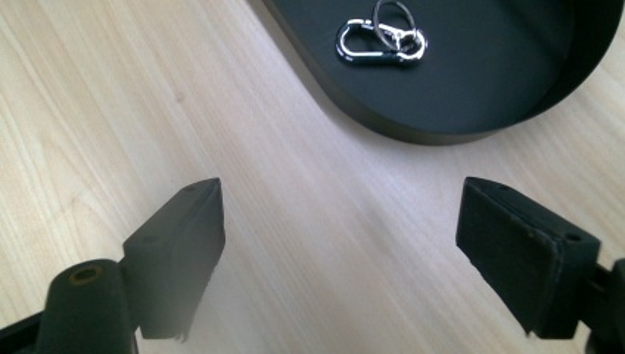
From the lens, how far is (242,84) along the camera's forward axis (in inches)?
7.10

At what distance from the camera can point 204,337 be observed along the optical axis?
0.167 meters

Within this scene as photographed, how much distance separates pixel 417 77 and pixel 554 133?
7.9 cm

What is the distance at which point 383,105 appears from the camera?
17.6 centimetres

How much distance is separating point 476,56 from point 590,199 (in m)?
0.096

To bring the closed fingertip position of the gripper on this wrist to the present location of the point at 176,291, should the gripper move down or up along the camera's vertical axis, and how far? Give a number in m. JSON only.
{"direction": "down", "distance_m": 0.018}

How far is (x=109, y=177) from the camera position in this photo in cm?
17.8

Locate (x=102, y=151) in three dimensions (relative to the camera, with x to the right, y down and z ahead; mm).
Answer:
(-118, -14, 179)

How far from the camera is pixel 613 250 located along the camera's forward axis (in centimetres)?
16.3

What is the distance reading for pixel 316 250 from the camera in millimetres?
169

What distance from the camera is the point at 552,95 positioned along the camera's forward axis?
16.2 cm

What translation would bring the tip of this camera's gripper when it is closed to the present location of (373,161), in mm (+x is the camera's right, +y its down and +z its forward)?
(24, -15, 60)

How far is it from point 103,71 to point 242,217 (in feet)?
0.388

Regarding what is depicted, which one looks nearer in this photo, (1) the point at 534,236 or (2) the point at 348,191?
(1) the point at 534,236

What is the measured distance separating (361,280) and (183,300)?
4.44 inches

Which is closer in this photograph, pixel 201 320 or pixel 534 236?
pixel 534 236

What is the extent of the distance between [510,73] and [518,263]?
0.142 metres

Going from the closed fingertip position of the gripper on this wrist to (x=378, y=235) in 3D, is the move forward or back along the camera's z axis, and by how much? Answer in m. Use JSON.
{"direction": "forward", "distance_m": 0.056}

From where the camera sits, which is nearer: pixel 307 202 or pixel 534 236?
pixel 534 236

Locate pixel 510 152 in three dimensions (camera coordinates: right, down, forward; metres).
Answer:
(0.106, -0.013, 0.170)

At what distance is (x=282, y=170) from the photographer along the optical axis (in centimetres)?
17.4

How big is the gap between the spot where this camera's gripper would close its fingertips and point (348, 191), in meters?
0.060

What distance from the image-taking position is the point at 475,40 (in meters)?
0.177

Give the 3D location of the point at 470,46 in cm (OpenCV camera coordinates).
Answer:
(8.8, -7.2, 17.7)

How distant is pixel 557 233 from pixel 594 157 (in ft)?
0.478
